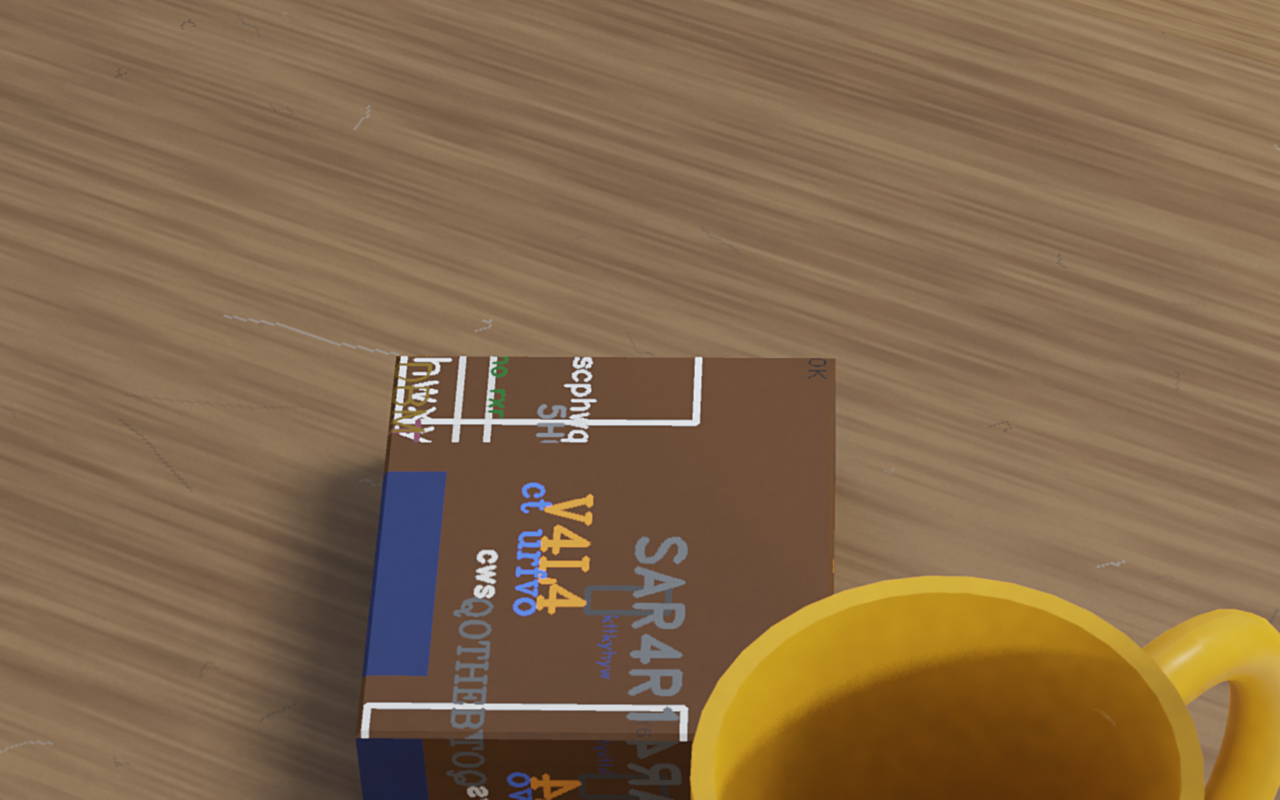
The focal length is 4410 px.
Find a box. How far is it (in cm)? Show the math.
Position in the image: (583, 565)
Edges: (372, 577), (833, 580)
Apparent size = √((833 - 372)² + (580 - 577)²) = 461 px
Real size ≈ 7.3 cm
Distance = focal length × real size / apparent size = 4410 × 7.3 / 461 = 69.8 cm
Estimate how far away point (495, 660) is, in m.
0.69
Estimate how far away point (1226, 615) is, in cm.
61.7
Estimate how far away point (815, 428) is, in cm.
72.0
